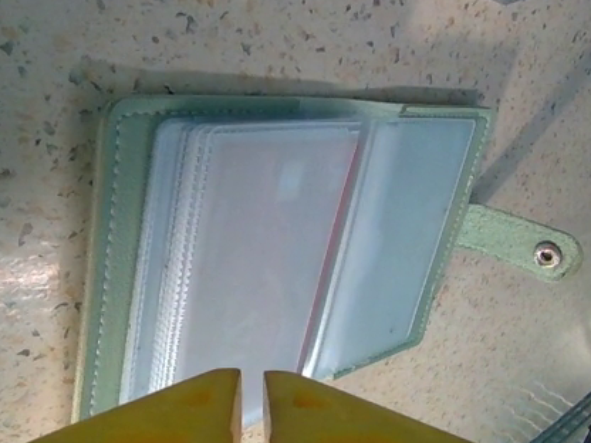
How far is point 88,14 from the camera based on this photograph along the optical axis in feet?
0.330

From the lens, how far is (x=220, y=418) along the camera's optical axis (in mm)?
73

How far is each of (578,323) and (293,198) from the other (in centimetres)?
40.8

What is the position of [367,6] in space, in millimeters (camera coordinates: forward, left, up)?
(154, -20, 60)

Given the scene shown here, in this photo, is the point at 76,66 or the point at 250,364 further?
the point at 250,364

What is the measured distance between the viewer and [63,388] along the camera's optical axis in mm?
131

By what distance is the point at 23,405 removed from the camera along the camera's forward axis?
0.125 metres

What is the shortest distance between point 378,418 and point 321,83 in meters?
0.101

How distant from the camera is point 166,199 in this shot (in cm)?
11.7

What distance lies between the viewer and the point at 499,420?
41.9cm

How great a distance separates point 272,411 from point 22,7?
7.9 cm

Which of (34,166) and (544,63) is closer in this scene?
(34,166)

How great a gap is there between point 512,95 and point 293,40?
0.132 metres

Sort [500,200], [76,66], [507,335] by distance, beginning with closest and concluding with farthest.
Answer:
[76,66], [500,200], [507,335]

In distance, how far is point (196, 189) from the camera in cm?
12.0

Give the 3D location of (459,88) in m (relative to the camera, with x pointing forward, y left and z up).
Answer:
(0.204, -0.059, 0.048)

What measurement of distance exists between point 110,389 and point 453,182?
142mm

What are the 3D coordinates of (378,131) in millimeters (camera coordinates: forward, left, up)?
(167, -25, 27)

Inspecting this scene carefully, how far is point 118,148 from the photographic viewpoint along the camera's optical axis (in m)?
0.107

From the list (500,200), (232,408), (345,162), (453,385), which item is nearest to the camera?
(232,408)

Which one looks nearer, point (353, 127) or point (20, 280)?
point (20, 280)

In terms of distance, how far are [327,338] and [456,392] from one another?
6.68 inches

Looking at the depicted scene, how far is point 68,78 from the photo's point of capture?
0.337 feet
